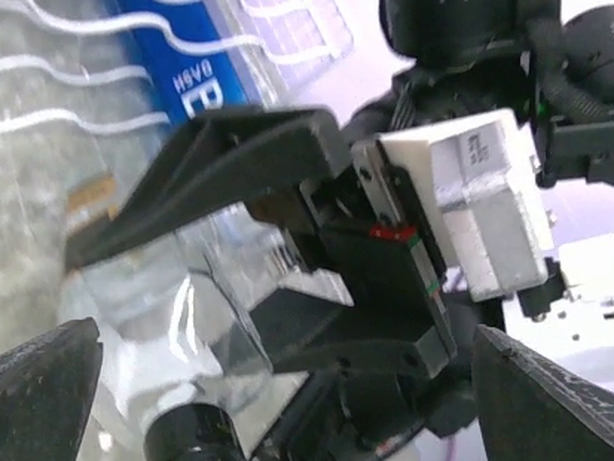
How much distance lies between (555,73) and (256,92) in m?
0.26

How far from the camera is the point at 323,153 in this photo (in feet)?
0.69

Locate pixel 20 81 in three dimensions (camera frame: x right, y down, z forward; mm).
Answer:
(-184, -95, 416)

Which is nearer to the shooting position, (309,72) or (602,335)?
(602,335)

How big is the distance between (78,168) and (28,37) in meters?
0.10

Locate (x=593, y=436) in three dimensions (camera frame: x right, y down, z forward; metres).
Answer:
(0.038, 0.028, 0.084)

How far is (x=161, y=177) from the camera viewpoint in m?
0.27

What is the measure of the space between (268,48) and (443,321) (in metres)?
0.30

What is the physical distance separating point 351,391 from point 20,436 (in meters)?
0.40

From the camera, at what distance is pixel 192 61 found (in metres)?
0.47

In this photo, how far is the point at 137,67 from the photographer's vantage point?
19.82 inches

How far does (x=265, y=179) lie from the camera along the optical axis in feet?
0.75

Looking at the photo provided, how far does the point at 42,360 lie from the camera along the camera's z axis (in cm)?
11.7

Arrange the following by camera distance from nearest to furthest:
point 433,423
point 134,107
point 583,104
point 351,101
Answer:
point 583,104
point 433,423
point 134,107
point 351,101

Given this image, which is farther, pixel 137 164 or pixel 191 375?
pixel 137 164

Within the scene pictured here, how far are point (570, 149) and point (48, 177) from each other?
0.981 ft

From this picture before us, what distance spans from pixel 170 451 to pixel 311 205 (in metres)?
0.12

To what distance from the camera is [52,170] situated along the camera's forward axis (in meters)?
0.40

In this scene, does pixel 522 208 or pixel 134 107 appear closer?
pixel 522 208

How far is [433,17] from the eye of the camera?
0.26m

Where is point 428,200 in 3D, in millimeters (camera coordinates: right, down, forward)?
(43, -11, 230)

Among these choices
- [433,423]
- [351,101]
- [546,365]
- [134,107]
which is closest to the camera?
[546,365]

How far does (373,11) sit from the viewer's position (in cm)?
67.7
